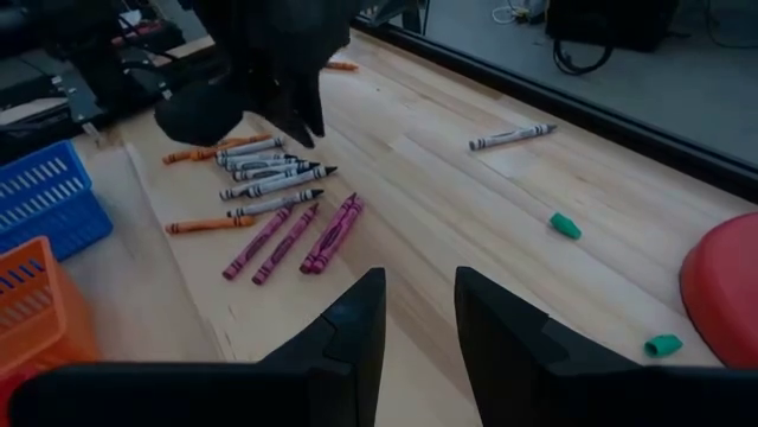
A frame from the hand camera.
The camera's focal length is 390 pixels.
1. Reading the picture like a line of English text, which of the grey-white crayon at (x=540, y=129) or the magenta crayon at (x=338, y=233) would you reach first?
the magenta crayon
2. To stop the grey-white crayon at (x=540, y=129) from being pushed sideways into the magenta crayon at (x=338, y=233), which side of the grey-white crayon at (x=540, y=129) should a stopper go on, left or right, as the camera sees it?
left
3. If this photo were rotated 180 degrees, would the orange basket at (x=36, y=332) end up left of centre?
no
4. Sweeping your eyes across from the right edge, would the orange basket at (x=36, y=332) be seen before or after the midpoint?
after
